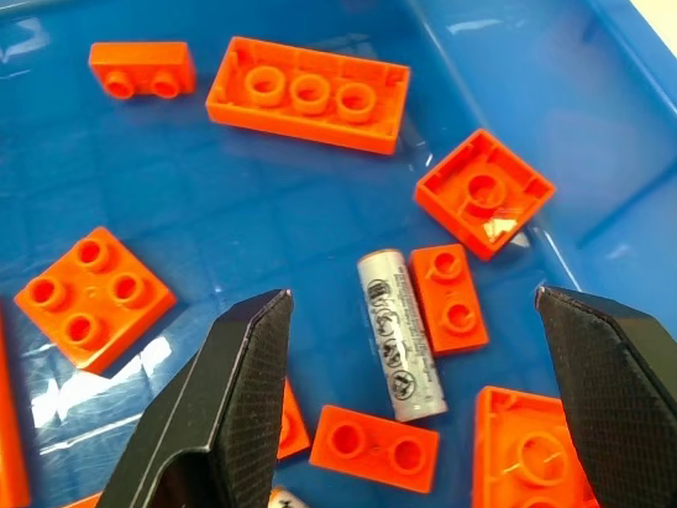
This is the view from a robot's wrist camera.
sensor-to-point (332, 195) distance ... 164mm
more distant of point (470, 247) / point (467, 427) ... point (470, 247)
Distance (point (19, 297), point (363, 136)) ... 113mm
